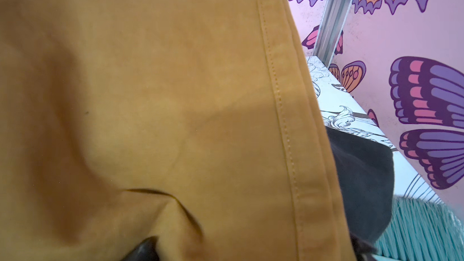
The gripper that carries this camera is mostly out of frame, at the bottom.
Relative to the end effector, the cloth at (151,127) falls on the left.
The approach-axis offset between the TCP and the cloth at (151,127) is 1.7 centimetres.
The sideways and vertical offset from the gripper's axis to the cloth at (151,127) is 4.4 centimetres to the left and 5.5 centimetres up.
